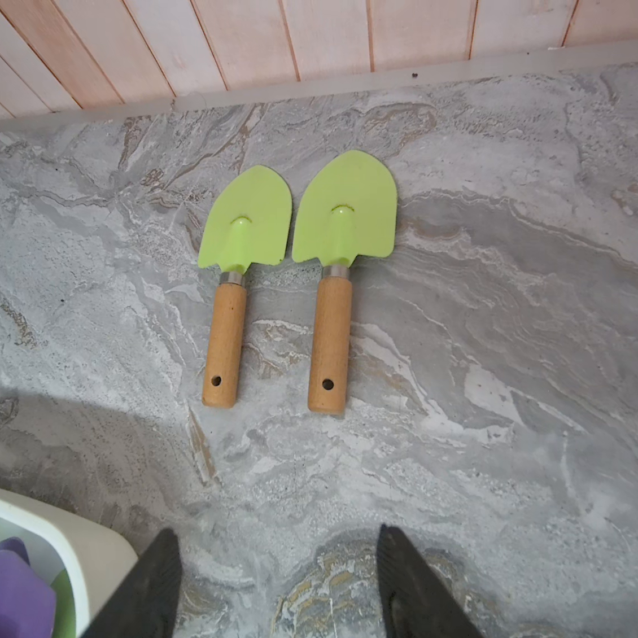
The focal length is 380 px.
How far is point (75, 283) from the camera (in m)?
0.344
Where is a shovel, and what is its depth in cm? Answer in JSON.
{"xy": [347, 208], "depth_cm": 26.2}
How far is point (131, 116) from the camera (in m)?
0.401
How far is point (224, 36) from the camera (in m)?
0.339
